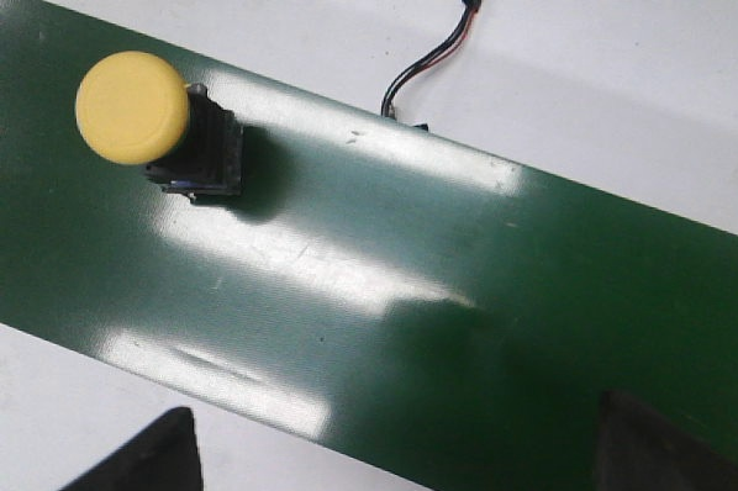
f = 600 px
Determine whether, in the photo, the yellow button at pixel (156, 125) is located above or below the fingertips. Above.
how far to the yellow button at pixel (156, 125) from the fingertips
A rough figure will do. Around 144 millimeters.
